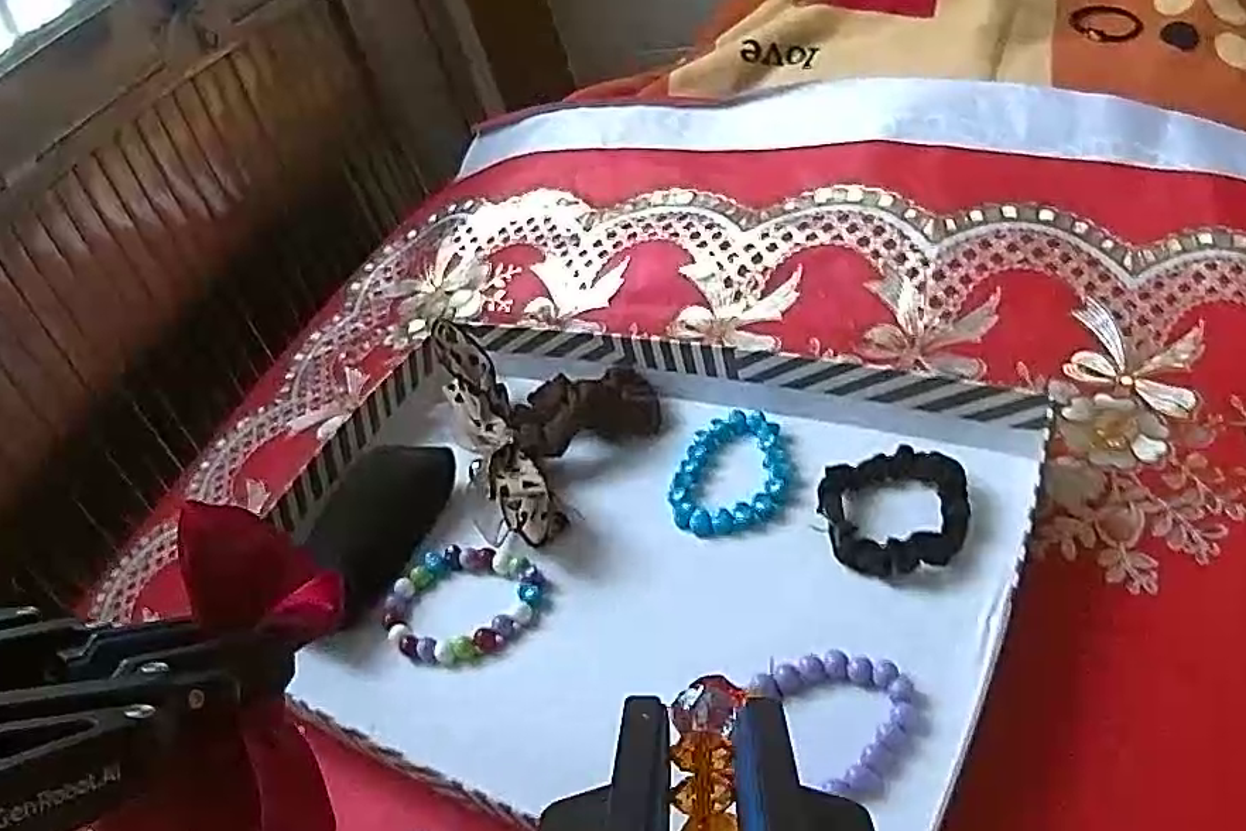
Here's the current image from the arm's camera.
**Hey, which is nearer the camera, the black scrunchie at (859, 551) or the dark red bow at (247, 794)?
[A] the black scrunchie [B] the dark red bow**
B

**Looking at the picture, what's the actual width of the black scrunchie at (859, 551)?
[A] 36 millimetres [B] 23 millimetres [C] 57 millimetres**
C

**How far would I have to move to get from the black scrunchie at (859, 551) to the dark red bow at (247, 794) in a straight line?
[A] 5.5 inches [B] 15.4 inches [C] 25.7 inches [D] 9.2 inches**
D

